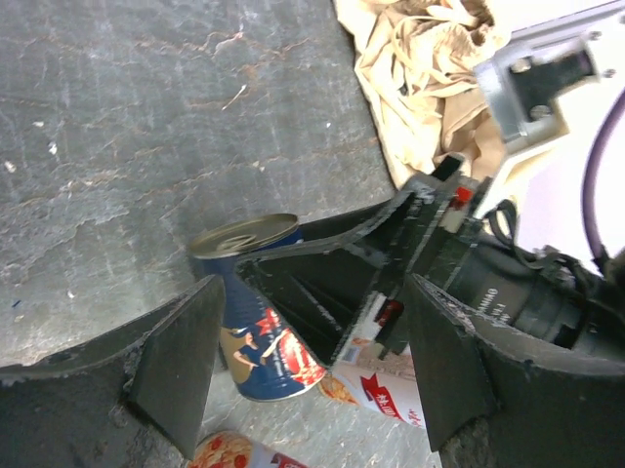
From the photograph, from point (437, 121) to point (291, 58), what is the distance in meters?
0.256

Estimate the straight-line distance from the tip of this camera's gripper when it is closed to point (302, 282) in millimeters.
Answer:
39

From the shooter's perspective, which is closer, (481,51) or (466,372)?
(466,372)

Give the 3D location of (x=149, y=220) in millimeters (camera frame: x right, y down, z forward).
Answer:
(-106, -8, 239)

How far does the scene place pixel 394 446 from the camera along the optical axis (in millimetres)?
497

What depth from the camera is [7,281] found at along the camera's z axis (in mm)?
183

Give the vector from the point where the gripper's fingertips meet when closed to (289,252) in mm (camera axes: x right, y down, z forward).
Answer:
(-12, -10, 39)

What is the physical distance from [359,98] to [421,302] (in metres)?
0.355

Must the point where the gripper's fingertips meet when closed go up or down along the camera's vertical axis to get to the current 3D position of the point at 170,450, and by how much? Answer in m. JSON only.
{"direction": "down", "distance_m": 0.034}

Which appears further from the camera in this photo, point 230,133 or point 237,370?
point 230,133

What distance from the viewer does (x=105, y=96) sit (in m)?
0.218

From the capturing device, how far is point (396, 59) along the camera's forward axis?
0.443 meters

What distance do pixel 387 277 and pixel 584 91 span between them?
10.0cm

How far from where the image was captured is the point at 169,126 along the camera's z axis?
0.818 feet

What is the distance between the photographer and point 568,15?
22.06 inches

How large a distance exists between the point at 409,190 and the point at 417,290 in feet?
0.127

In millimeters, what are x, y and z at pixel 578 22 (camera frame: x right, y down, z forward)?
(391, -317, 567)

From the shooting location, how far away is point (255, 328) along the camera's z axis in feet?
0.753

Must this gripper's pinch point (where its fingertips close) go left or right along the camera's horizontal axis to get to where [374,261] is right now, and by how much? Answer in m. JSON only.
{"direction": "right", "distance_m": 0.026}

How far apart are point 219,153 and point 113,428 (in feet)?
0.775

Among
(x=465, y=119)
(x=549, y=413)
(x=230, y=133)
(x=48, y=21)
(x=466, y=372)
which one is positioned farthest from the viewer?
(x=465, y=119)

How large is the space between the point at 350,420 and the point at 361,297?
0.306 meters

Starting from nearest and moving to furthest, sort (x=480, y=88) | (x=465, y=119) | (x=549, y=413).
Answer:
(x=549, y=413)
(x=480, y=88)
(x=465, y=119)

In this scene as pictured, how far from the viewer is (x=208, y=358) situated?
0.405 ft

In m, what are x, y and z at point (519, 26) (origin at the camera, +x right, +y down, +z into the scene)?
(0.317, -0.327, 0.596)

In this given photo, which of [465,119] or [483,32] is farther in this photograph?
[465,119]

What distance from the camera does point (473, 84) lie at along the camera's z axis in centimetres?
46.6
